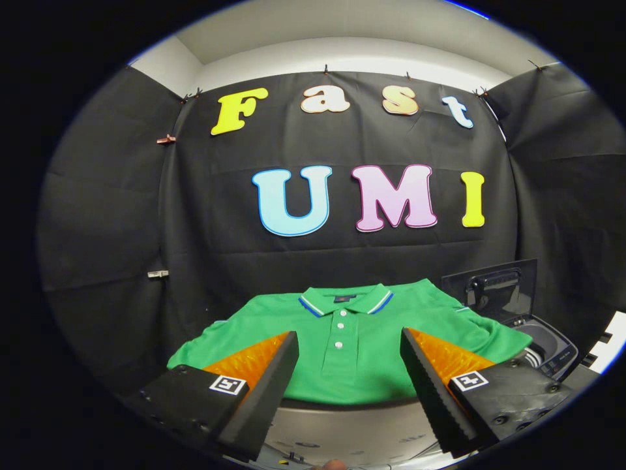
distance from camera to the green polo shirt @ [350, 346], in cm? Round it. Maybe 21 cm.
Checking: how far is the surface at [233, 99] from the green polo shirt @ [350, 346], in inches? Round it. Somewhere around 50 in.
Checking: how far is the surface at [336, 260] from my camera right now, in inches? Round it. The depth is 34 in.
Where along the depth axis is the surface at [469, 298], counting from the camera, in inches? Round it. The surface at [469, 298] sits about 16 in away.
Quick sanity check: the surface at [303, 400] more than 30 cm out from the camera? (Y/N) N.
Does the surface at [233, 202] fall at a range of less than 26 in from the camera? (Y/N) N.
